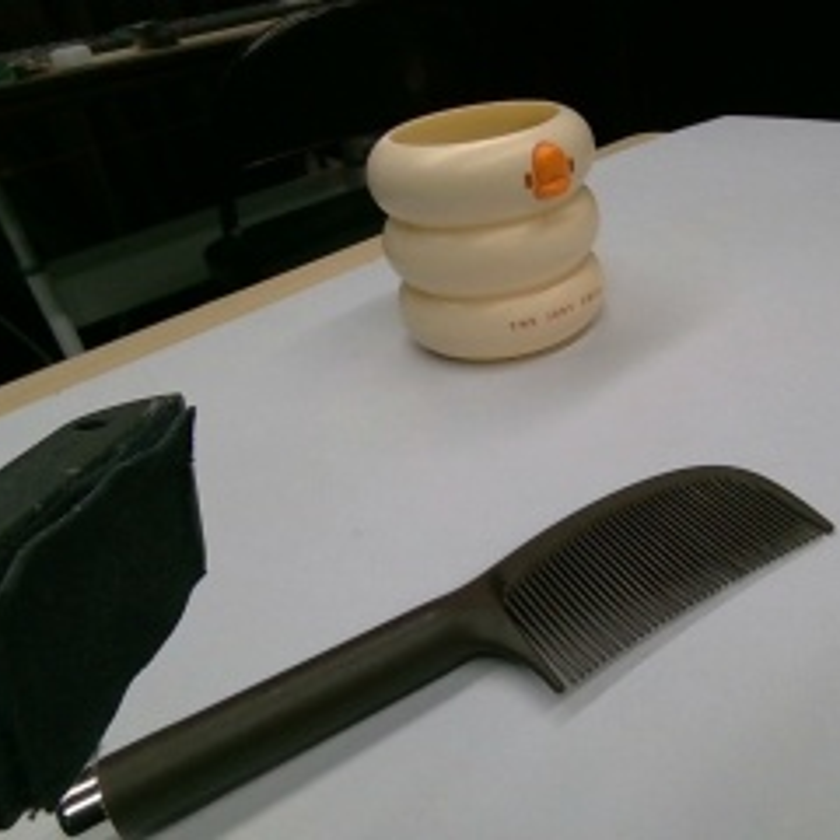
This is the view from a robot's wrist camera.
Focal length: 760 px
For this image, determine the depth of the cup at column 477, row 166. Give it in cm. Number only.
30.4
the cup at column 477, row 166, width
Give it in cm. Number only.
9.6
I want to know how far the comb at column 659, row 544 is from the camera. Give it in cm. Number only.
23.1
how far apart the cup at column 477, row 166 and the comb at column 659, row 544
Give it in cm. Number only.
16.8
